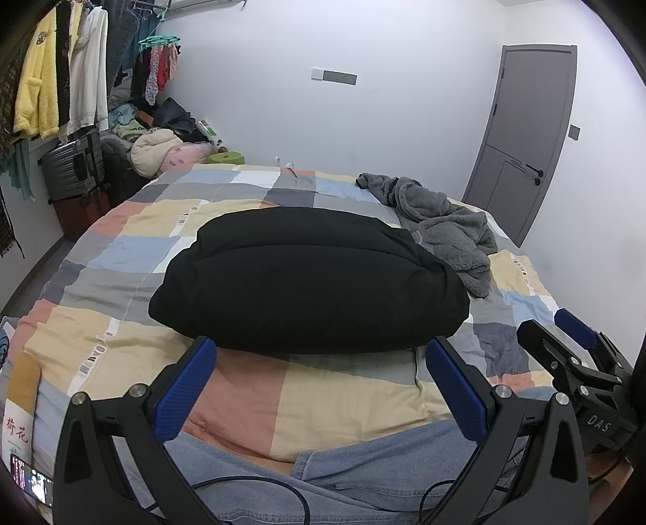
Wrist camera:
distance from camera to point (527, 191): 1167 millimeters
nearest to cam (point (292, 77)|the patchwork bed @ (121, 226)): The patchwork bed @ (121, 226)
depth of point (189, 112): 1543 millimeters
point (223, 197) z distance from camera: 808 millimeters
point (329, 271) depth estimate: 356 millimeters
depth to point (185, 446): 233 millimeters
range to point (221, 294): 310 millimeters
